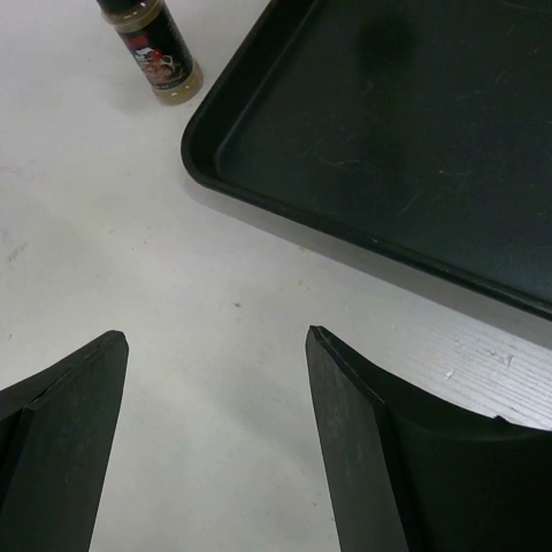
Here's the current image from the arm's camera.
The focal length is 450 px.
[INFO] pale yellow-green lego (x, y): No pale yellow-green lego in view.
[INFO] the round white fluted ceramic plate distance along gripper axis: Not visible.
